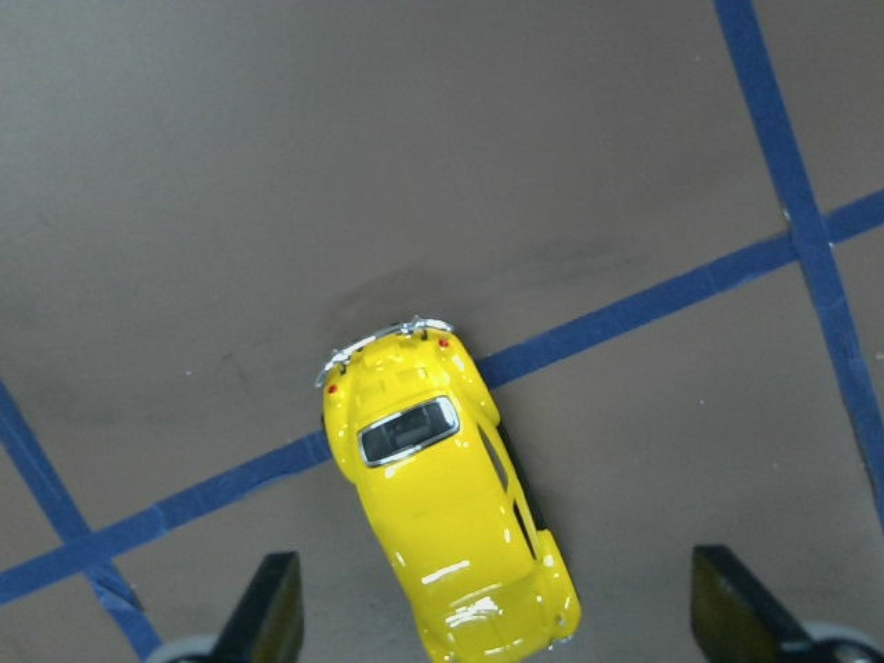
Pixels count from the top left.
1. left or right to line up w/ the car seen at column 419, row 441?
left
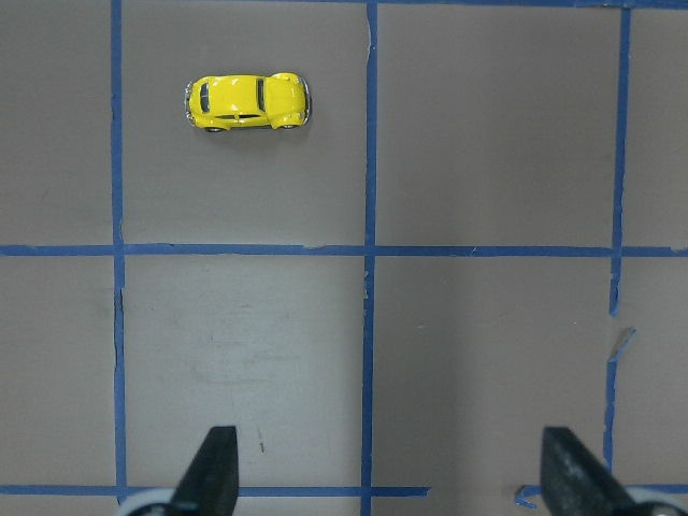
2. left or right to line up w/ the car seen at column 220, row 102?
left
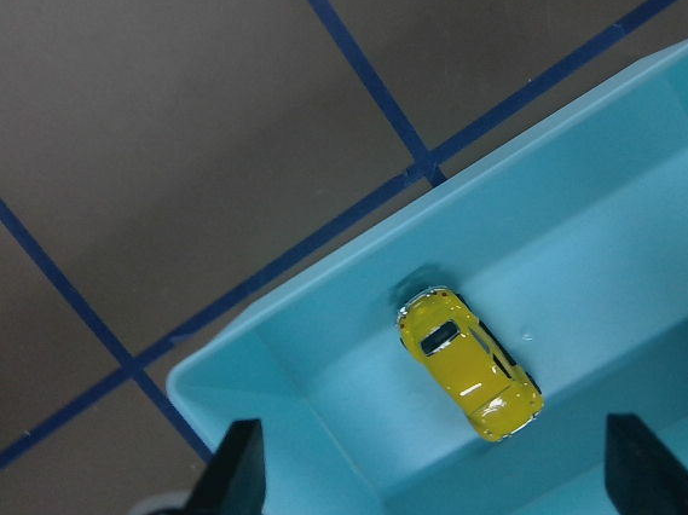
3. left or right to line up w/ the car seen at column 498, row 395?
right
